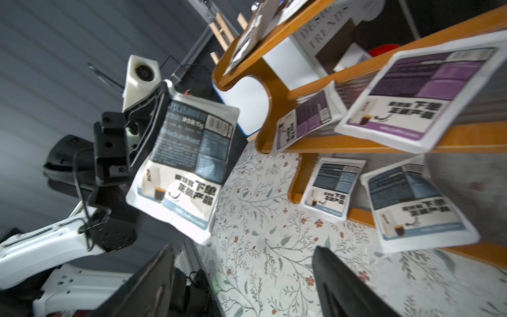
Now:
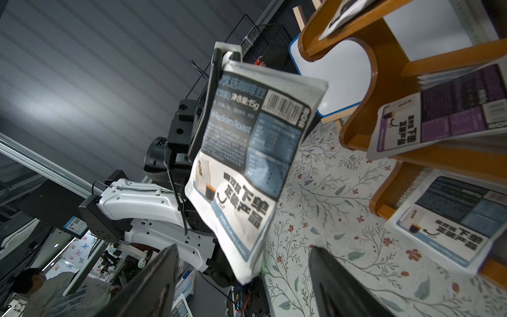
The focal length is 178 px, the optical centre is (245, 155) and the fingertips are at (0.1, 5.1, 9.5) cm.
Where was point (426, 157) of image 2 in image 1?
[306, 147]
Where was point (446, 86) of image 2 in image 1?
[305, 103]
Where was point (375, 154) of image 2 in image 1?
[276, 151]
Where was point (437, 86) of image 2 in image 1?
[302, 104]
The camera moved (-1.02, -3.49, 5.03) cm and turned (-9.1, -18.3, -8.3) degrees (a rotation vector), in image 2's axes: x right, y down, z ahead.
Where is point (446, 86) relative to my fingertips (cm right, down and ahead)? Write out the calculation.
Same point in image 1: (305, 103)
Lens distortion: small
Without the rotation = (305, 103) rotated by (9.1, 18.3, 8.3) degrees = (398, 73)
Parallax in x = 398 - 446 = -48 px
Pixels from centre = 398 - 245 = 153 px
Depth = (focal length × move right - pixels from centre × move ahead) / parallax = (178 × (-1.02) - 153 × 5.03) / (-48) = (-181.56 - 769.59) / (-48) = -951.15 / (-48) = 19.8 cm
Right of the camera ≈ 22.5 cm
Down from the camera ≈ -7.2 cm
From the fingertips = (right, down, depth) - fingertips = (22.5, -7.2, 19.8) - (0.1, 5.1, 9.5) = (22.4, -12.3, 10.3) cm
Would closing now pinch that exact spot? no
